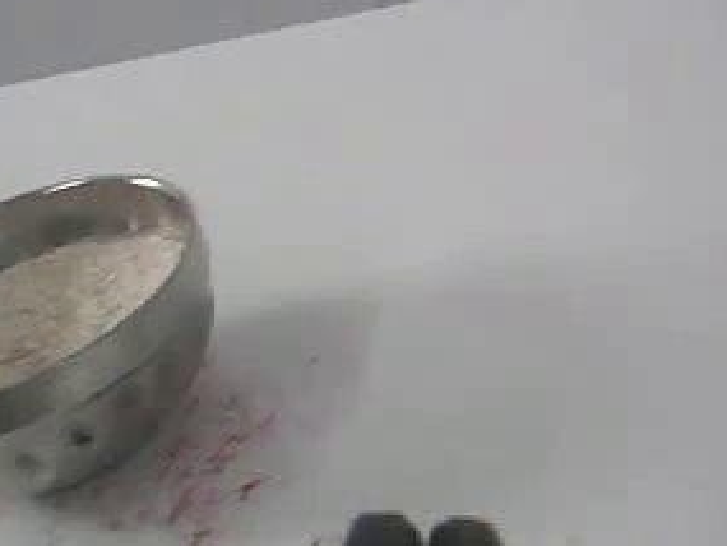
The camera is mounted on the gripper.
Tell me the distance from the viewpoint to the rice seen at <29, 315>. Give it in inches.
17.9

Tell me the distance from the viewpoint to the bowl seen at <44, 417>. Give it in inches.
15.4

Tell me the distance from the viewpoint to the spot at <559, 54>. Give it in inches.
24.8

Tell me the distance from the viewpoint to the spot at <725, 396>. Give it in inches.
15.1

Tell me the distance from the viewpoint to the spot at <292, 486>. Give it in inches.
16.3

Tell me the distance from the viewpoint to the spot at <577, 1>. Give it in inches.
26.9

